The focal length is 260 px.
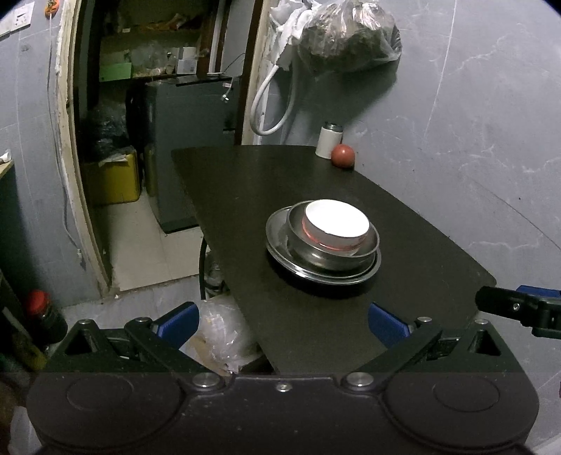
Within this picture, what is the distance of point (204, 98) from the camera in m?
1.101

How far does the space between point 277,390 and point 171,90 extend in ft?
4.334

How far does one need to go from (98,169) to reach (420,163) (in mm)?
1830

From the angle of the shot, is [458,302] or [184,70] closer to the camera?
[458,302]

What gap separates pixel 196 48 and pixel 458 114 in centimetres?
202.1

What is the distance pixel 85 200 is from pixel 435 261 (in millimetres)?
1176

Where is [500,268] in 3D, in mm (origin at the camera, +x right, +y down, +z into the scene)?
(457, 63, 418)

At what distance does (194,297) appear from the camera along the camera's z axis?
1.211 metres

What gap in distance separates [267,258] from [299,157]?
0.459 m

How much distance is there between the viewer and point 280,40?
66.2cm

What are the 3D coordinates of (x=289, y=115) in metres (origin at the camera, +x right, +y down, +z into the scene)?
(0.008, -0.471, 0.916)

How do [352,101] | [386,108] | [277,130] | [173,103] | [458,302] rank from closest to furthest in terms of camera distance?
1. [458,302]
2. [386,108]
3. [352,101]
4. [277,130]
5. [173,103]

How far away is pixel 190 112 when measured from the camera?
1115mm

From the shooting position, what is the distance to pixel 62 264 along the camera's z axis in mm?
834

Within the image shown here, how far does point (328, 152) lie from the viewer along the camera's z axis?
2.495 feet

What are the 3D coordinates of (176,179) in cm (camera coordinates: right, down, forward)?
(-60.7, -32.8, 132.0)

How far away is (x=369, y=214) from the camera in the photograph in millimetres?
532

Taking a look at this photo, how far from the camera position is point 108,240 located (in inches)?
53.38

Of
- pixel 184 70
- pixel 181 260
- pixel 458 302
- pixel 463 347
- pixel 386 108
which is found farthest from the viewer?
pixel 184 70

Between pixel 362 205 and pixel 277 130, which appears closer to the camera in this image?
pixel 362 205

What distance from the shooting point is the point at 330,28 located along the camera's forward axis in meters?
0.495

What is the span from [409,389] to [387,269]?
1.201 feet

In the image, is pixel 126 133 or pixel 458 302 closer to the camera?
pixel 458 302
